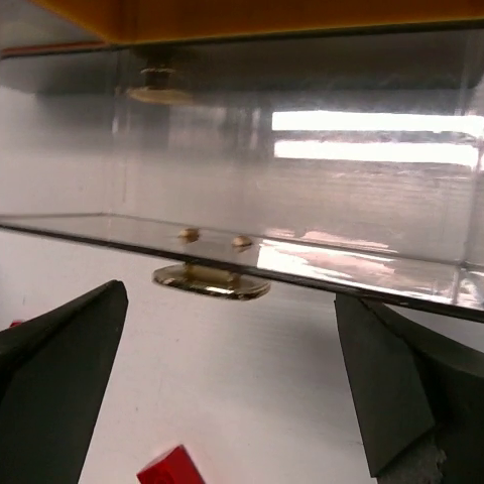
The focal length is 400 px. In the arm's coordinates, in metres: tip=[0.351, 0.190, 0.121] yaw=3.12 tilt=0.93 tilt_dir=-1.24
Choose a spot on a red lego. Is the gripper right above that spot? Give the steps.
Red lego: at (173, 468)
Going straight down, the gripper lands at: (308, 270)
Offset right in the image ≈ -0.091 m
Offset up in the image ≈ -0.143 m
Image right, in the arm's axes = (cos(yaw), sin(yaw)) = (cos(3.12), sin(3.12)) = (-1.000, 0.022)
Image up, in the arm's axes = (-sin(yaw), cos(yaw)) = (-0.022, -1.000)
Move = offset right · image right + offset up · image up = -0.091 · (-1.000, 0.022) + (-0.143) · (-0.022, -1.000) = (0.094, 0.141) m
Target = tip + move = (0.351, 0.190) + (0.094, 0.141) = (0.445, 0.331) m
Length of the move = √(0.094² + 0.141²) = 0.169 m
Lined up (within 0.02 m)? 0.169 ≥ 0.02, so no
